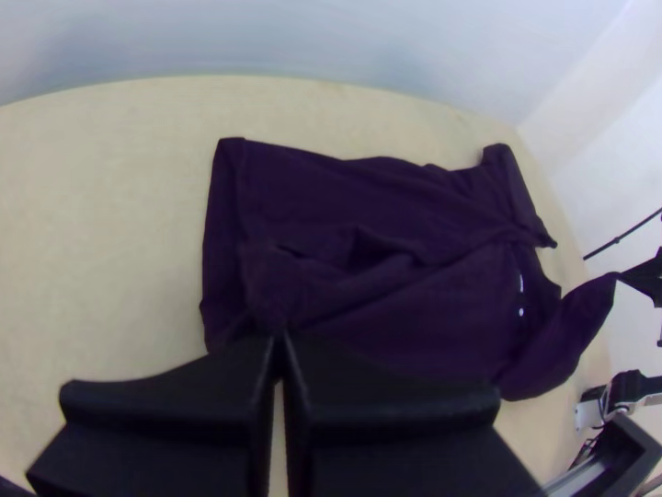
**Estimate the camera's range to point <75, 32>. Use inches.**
10.8 inches.

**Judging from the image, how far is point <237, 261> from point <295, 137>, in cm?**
18.6 centimetres.

